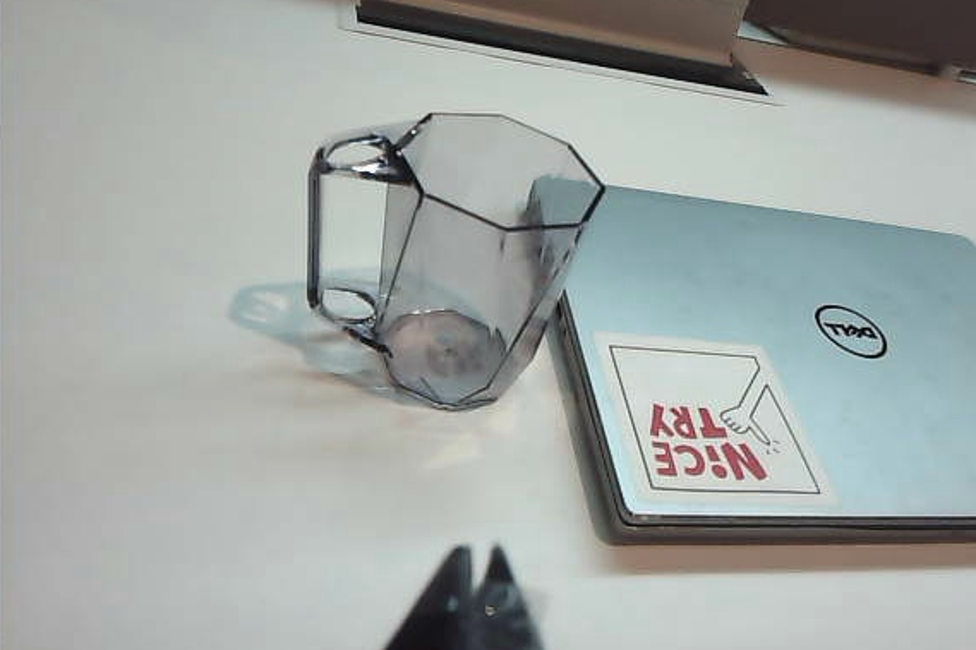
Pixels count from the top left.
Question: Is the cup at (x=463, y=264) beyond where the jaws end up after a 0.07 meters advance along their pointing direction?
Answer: yes

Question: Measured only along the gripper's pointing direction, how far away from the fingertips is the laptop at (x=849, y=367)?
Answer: 10.0 inches

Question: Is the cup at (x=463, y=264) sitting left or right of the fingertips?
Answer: left

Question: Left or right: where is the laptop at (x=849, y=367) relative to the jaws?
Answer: right

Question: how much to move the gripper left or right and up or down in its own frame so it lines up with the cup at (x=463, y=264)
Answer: left by 1.0 inches and down by 2.1 inches

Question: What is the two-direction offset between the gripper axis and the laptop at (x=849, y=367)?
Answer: right by 6.1 inches and down by 6.1 inches

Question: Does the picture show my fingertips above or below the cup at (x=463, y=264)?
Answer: below

